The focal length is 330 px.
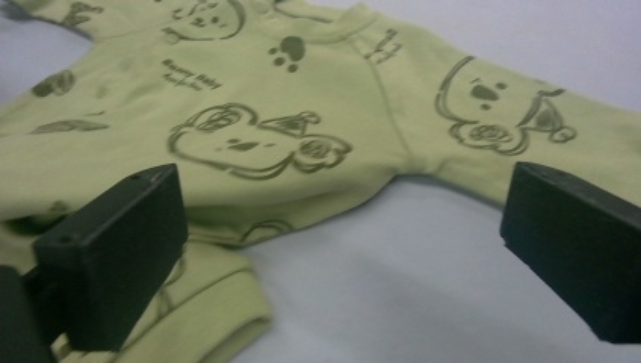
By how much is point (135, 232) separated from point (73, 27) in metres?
0.28

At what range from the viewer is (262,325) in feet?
0.43

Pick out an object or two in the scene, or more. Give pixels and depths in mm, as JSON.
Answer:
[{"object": "romper", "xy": [250, 99], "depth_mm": 206}]

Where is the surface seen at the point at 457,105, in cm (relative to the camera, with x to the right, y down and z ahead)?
(8.1, -4.5, 19.4)

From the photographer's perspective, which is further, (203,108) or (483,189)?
(203,108)

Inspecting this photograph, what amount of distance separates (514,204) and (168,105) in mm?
197

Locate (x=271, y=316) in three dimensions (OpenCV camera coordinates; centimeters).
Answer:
(-2.0, 5.5, 13.4)

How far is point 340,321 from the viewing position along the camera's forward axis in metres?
0.13

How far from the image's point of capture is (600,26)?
229mm

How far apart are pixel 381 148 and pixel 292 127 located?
5.2cm

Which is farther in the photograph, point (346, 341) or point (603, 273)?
point (346, 341)

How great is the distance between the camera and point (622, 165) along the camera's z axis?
0.536ft

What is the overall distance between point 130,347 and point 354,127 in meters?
0.15

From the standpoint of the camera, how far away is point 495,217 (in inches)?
6.01

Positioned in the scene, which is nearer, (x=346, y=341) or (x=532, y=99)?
(x=346, y=341)

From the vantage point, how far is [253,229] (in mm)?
155

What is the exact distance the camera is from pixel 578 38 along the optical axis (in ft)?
0.73

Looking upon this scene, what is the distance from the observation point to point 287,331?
131 mm
